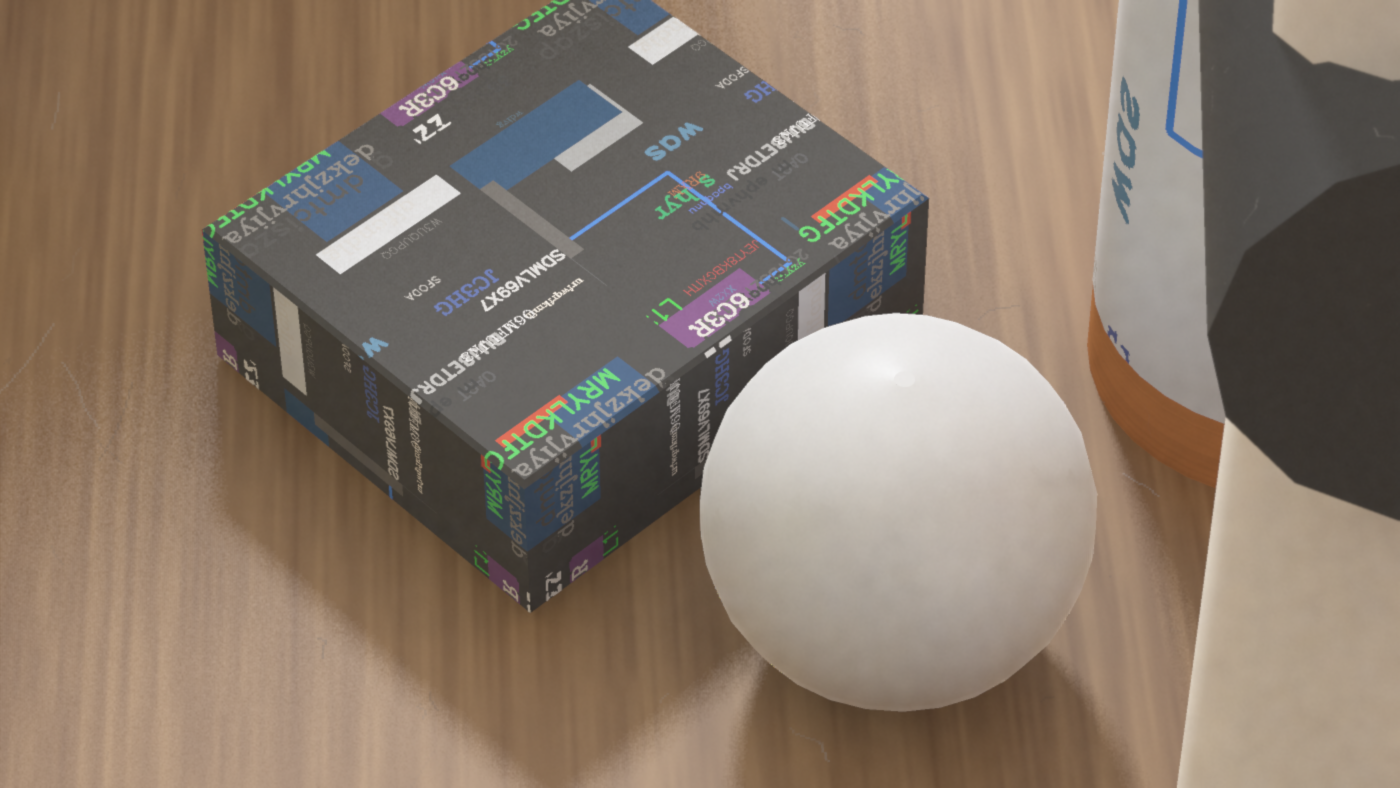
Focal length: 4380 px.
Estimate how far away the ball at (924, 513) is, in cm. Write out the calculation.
Real size ≈ 5.6 cm
Edges: (700, 498), (1095, 526)
Apparent size = √((1095 − 700)² + (526 − 498)²) = 396 px
Depth = focal length × real size / apparent size = 4380 × 5.6 / 396 = 61.9 cm
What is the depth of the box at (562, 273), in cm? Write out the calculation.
Real size ≈ 9.0 cm
Edges: (331, 448), (793, 101)
Apparent size = √((793 − 331)² + (448 − 101)²) = 578 px
Depth = focal length × real size / apparent size = 4380 × 9.0 / 578 = 68.2 cm
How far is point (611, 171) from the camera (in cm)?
67.0
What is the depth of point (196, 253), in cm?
70.0
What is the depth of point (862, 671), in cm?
60.8
